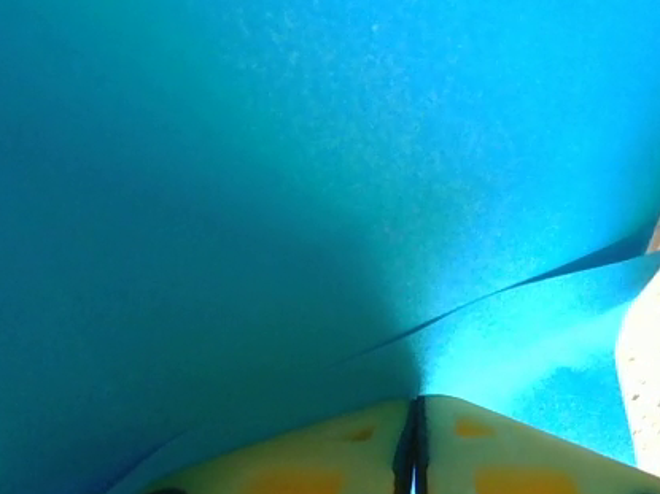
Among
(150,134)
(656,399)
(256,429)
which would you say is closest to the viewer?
(150,134)

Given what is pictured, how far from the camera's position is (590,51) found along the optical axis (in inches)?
2.83

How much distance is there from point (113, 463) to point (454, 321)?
4.5 cm

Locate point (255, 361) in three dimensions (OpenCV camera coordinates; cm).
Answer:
(-0.8, 1.3, 7.1)

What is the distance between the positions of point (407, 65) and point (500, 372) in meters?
0.061

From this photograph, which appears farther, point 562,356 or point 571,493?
point 562,356

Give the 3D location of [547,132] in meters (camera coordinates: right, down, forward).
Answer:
(0.028, -0.015, 0.076)

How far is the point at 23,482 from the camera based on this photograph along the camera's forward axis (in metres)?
0.063

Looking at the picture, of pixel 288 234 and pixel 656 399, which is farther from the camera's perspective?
pixel 656 399

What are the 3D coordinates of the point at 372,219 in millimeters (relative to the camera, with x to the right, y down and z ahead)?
(5, -3, 68)

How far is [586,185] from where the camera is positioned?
8.7 centimetres

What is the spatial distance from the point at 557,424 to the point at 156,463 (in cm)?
8.0

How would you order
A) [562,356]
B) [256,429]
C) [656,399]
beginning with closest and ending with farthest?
[256,429], [562,356], [656,399]

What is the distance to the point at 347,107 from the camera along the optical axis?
0.058 m

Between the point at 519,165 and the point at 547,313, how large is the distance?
34 mm

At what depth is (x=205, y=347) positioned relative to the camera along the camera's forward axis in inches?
2.60

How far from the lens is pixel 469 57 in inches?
2.47

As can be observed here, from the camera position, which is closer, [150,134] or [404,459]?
[150,134]

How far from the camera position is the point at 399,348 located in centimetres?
8.4

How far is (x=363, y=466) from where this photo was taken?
0.070 meters

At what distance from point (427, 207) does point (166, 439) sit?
0.126ft

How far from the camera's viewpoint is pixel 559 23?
6.6cm

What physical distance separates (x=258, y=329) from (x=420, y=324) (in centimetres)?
2.5
